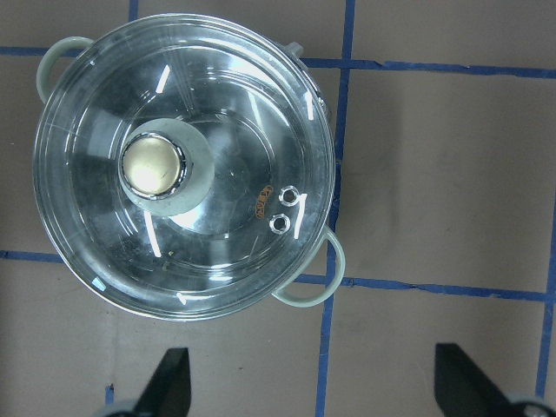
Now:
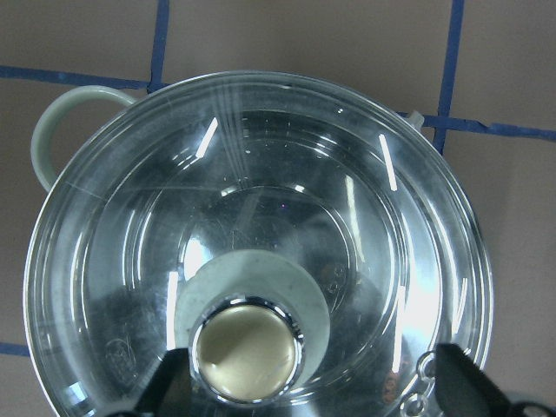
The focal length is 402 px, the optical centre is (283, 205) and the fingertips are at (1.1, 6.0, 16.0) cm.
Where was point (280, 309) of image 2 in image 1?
[175, 143]
